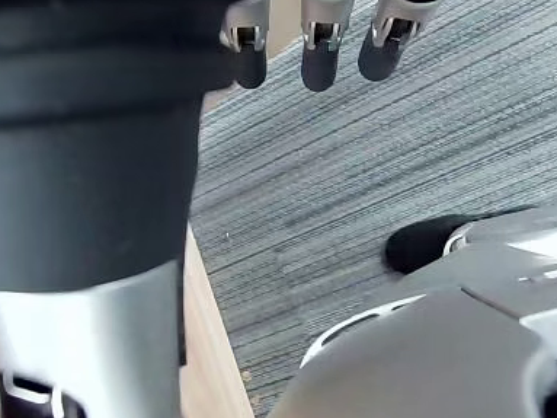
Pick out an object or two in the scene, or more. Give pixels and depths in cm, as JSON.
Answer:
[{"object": "grey carpet", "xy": [498, 85], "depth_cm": 55.7}]

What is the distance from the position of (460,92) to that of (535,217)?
0.362m

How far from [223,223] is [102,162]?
24.40 inches

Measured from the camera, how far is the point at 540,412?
0.077m

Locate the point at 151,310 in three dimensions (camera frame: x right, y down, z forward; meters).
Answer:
(-0.020, 0.016, 0.069)

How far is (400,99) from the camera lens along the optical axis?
0.594 metres

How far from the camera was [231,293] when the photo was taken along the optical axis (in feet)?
2.184

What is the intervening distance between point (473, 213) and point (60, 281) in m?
0.574

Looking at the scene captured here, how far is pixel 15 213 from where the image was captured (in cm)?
5.6

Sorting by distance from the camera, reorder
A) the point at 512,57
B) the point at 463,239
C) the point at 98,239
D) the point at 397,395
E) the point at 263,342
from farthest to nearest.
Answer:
the point at 263,342, the point at 512,57, the point at 463,239, the point at 397,395, the point at 98,239

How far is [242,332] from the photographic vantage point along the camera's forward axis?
0.658m

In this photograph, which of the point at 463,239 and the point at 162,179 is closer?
the point at 162,179

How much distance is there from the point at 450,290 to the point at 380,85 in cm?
52.5

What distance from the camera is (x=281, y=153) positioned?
2.123 ft

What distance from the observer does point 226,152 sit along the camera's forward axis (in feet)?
2.217

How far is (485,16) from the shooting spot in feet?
1.849

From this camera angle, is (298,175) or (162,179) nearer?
(162,179)

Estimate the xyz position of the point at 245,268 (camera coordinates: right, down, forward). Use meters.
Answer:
(-0.051, 0.091, 0.660)
